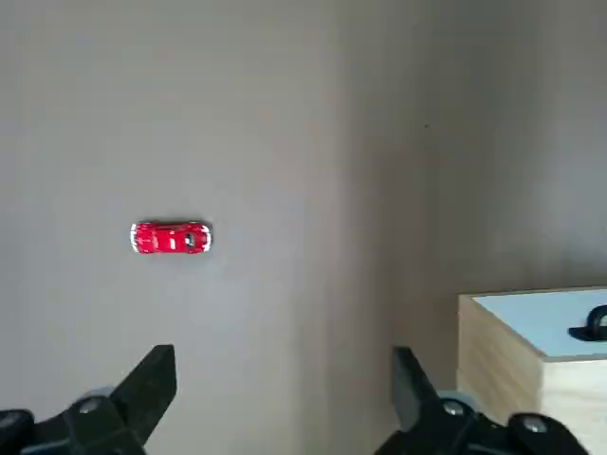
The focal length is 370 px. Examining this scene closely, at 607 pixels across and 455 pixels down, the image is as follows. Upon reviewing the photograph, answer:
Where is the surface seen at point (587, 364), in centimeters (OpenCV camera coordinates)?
(29.3, 13.7, 37.9)

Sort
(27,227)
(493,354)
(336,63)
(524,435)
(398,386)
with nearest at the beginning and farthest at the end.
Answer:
(524,435) → (398,386) → (493,354) → (336,63) → (27,227)

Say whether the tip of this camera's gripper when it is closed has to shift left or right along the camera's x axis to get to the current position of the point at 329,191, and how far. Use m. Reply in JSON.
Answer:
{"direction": "right", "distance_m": 0.045}

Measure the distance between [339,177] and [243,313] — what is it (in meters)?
0.258

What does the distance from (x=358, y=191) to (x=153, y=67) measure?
0.341 m

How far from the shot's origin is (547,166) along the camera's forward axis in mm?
544

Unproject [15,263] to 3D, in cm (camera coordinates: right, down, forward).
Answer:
(-44.5, 4.7, 56.0)

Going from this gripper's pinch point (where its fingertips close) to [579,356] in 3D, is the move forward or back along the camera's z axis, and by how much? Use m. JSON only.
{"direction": "forward", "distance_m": 0.230}

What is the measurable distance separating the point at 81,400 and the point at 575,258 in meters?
0.675

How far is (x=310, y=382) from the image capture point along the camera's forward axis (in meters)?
0.602

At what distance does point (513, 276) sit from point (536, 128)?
22.5 cm

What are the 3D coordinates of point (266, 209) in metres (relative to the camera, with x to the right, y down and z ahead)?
(-0.057, -0.034, 0.552)

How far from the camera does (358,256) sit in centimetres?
56.6

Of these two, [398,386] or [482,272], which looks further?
[482,272]

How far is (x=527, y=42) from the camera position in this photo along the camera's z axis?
0.513 meters

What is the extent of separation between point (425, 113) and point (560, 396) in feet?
1.269

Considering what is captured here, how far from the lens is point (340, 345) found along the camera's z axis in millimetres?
591

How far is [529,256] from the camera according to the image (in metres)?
0.569

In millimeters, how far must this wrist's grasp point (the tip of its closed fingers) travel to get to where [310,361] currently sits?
468

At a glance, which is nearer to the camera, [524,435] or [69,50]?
[524,435]

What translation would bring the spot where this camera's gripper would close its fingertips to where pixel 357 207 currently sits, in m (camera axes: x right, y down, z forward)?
(0.086, -0.089, 0.397)

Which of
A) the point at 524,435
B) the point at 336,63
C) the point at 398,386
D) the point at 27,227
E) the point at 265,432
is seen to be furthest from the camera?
the point at 265,432

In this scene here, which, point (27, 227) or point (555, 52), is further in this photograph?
point (27, 227)

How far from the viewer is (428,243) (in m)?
0.564

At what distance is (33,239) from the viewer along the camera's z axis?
555mm

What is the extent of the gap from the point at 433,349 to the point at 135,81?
60.8cm

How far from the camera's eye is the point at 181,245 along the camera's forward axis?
53.9 cm
